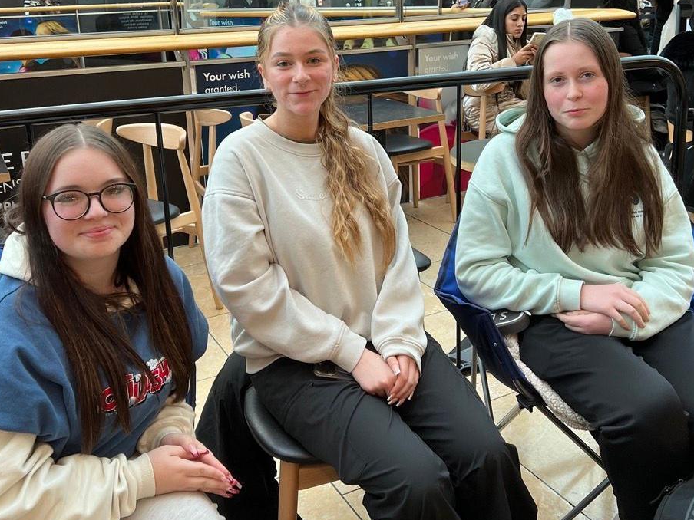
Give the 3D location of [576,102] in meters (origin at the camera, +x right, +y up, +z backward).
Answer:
(0.55, 0.38, -1.86)

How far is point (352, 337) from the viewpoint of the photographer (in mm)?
1686

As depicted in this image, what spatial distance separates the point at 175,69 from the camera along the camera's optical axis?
14.3 ft

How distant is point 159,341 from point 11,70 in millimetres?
3121

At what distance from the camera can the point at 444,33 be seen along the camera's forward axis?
207 inches

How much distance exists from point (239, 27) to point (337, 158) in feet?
11.0

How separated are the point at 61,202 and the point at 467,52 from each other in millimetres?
4527

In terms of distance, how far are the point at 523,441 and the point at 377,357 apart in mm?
1052

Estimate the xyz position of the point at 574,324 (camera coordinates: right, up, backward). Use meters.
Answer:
(0.53, -0.15, -1.81)

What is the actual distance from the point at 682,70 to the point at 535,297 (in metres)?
2.23

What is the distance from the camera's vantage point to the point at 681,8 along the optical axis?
5.63 metres

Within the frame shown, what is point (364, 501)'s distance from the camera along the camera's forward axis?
5.08 feet

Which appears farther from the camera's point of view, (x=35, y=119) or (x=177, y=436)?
(x=35, y=119)

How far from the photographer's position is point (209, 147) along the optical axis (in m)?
3.79

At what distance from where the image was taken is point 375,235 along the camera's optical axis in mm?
1808

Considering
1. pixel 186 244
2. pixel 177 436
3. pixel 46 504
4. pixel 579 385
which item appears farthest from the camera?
pixel 186 244

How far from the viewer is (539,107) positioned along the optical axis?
6.36ft

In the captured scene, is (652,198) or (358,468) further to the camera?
(652,198)

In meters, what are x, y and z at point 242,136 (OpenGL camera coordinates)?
(-0.23, 0.27, -1.71)

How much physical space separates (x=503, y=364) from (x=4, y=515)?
3.61 ft

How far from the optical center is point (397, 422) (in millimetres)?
1580

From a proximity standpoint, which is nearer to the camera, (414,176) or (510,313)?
(510,313)

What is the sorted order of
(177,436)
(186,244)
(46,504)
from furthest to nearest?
1. (186,244)
2. (177,436)
3. (46,504)
